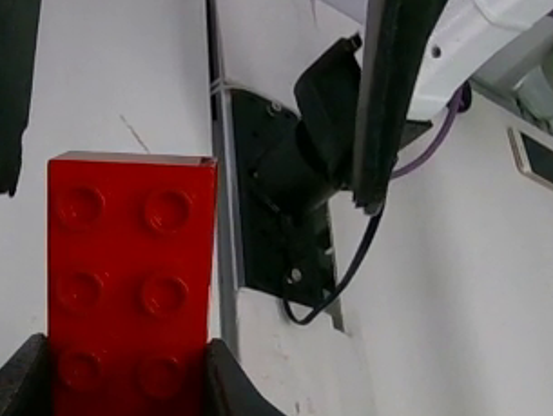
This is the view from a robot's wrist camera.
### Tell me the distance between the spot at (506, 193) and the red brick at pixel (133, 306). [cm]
81.6

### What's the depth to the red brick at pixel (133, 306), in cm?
13.2

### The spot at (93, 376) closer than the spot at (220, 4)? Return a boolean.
true

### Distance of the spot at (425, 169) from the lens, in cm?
79.8

